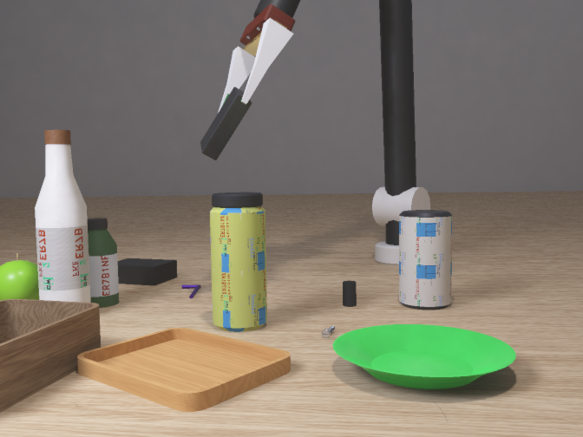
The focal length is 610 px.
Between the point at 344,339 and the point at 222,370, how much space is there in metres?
0.12

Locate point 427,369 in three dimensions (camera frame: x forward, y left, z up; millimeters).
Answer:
(530, -118, -132)

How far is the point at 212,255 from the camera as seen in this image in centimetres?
67.7

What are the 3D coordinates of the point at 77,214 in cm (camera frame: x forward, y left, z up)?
(71.9, 25.7, 0.5)

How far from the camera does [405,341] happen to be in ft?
1.96

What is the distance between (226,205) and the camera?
2.159 ft

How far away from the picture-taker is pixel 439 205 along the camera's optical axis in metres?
2.76

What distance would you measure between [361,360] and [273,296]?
0.33m

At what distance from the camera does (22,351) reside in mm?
475

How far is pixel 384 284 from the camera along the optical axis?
931 mm

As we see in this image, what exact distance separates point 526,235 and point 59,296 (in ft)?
3.96

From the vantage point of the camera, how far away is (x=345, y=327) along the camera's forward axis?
687 mm

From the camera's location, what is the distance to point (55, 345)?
0.52m

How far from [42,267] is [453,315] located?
19.60 inches

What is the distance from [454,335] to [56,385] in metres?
0.37

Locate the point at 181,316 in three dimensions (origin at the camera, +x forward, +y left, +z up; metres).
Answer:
(0.747, 0.136, -0.121)

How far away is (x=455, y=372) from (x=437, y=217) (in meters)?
0.27

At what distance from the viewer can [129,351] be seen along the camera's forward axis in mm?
589
